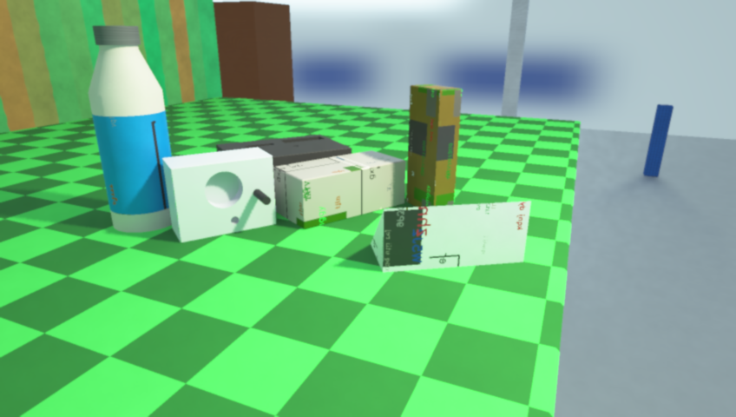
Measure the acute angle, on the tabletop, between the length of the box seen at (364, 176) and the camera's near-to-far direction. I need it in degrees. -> 53°
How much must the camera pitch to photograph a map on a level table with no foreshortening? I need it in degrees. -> 70°
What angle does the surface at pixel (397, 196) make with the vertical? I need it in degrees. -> 0°
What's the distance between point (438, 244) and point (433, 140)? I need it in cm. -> 11.4 centimetres
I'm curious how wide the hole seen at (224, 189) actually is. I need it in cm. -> 2.9 centimetres
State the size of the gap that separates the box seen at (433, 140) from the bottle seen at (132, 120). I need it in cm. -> 20.2 centimetres
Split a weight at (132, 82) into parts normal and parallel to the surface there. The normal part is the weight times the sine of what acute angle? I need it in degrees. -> 23°
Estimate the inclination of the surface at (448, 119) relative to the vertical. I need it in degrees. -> 0°
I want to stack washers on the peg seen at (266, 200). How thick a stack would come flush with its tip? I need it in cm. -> 2.3 centimetres
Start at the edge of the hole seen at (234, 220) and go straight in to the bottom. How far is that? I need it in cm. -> 0.5 centimetres
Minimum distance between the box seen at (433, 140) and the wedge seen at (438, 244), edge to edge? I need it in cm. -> 4.8 centimetres
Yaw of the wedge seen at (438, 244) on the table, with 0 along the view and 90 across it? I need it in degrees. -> 80°
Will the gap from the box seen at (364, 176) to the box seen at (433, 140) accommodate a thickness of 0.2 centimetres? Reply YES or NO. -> YES
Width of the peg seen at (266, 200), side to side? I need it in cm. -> 0.7 centimetres
